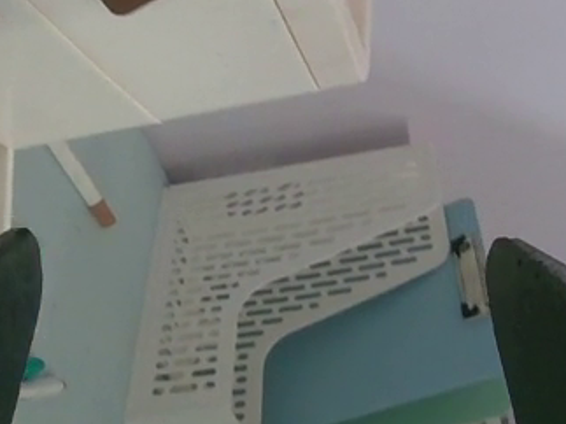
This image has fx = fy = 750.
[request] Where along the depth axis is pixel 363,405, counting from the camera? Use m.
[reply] 0.663 m
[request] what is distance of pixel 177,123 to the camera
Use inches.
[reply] 28.8 in
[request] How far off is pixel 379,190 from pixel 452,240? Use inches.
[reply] 3.6 in
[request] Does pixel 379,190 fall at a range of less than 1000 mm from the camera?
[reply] Yes
